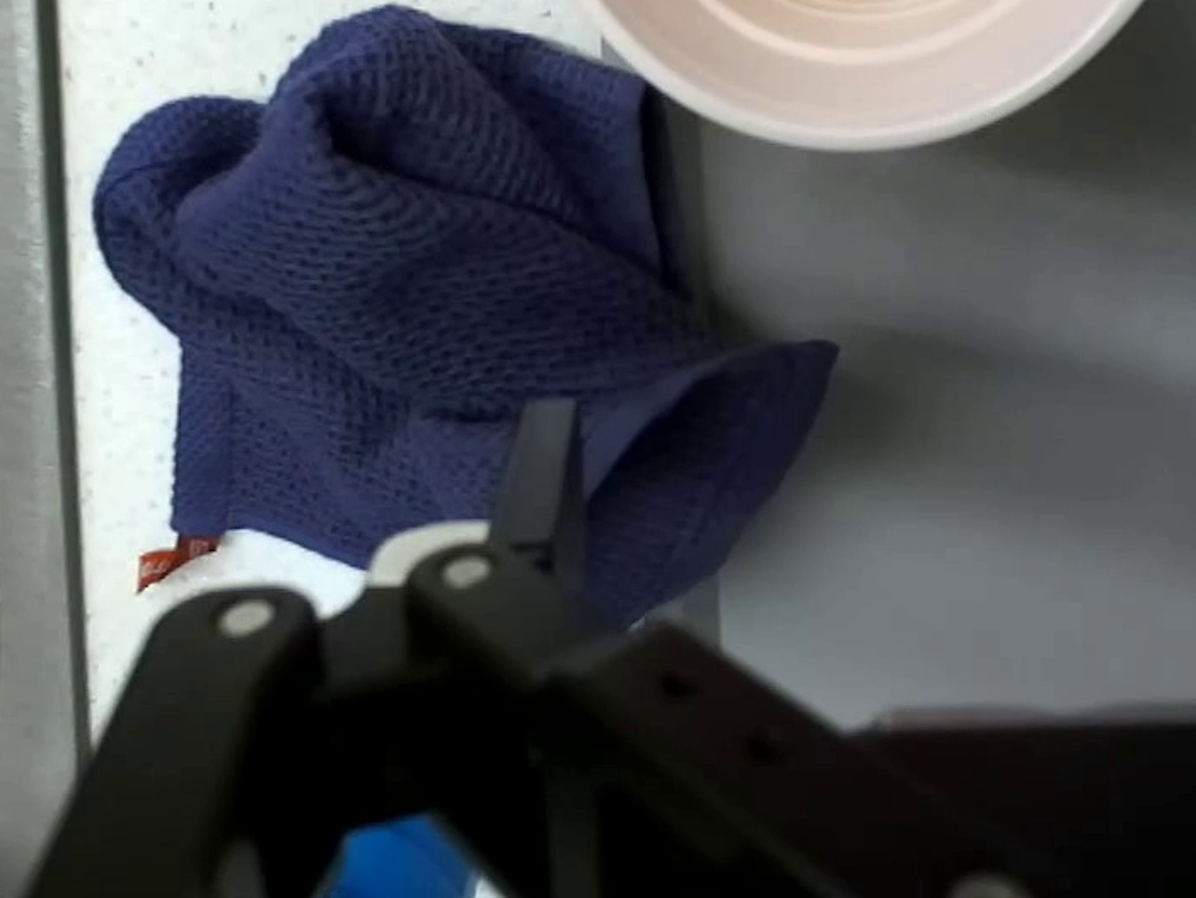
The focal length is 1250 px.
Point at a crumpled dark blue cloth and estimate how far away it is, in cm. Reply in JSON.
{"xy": [401, 229], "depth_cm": 25.2}
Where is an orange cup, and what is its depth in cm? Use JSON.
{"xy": [877, 11], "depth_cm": 22.6}
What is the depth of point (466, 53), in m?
0.29
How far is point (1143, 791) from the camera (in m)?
0.09
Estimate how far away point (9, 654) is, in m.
0.45
